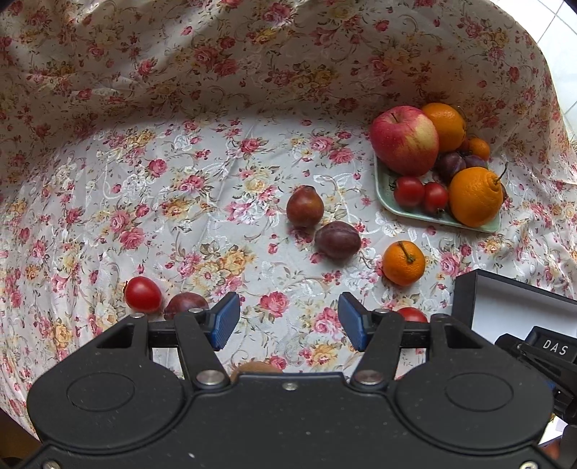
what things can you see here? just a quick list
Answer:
fruit, small tomatoes, a green tray, floral cloth, black gripper
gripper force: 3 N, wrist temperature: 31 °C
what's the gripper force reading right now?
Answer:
the gripper force is 3 N.
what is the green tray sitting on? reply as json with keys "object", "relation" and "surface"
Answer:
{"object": "green tray", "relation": "on", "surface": "floral cloth"}
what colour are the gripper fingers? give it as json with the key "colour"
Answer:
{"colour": "black"}
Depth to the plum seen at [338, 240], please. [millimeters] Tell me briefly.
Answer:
The depth is 234 millimetres.
